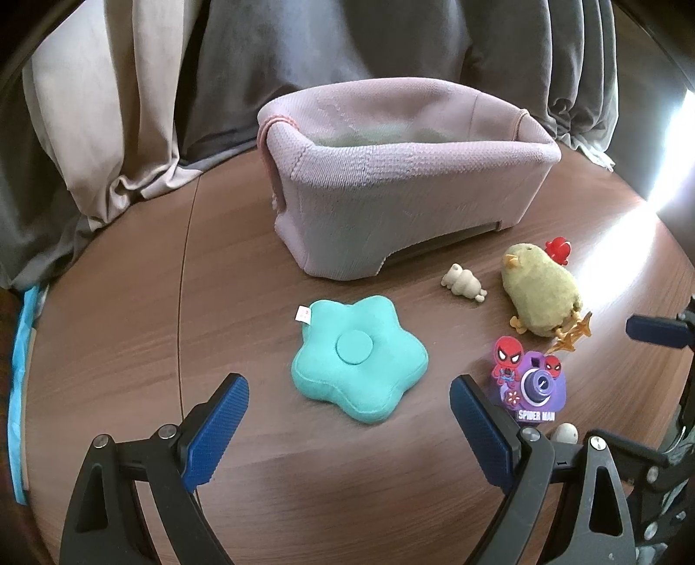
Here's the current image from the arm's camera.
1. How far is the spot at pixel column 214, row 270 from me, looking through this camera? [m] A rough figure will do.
0.22 meters
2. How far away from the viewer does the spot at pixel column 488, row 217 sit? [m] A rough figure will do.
0.19 meters
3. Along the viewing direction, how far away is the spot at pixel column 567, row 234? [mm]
225 millimeters
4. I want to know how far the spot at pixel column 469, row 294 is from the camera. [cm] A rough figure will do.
18 centimeters
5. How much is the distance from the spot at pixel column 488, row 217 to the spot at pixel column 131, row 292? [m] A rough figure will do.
0.35 meters
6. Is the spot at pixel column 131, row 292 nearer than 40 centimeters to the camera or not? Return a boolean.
True
